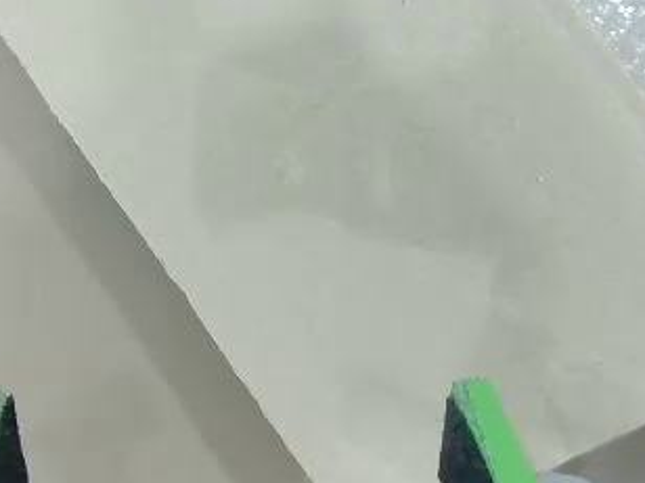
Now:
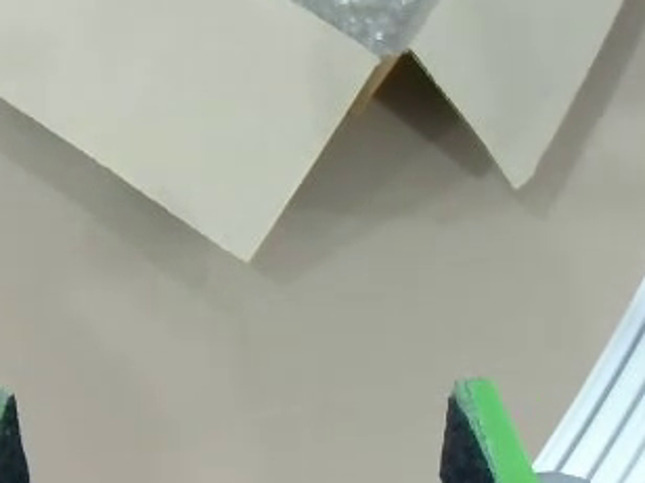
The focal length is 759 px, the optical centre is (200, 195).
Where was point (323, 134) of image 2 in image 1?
[608, 425]
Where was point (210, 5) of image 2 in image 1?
[497, 78]
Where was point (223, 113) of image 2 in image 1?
[432, 302]
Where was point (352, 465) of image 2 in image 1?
out of view
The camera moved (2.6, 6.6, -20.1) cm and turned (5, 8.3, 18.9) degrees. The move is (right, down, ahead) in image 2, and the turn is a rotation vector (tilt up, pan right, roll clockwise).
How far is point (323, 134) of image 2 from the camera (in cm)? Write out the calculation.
Same point in image 1: (608, 425)
Lens distortion: too large to triangulate
Estimated depth ≈ 36.0 cm
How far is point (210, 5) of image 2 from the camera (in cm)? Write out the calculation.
Same point in image 1: (497, 78)
Lens distortion: too large to triangulate
Estimated depth ≈ 35.7 cm
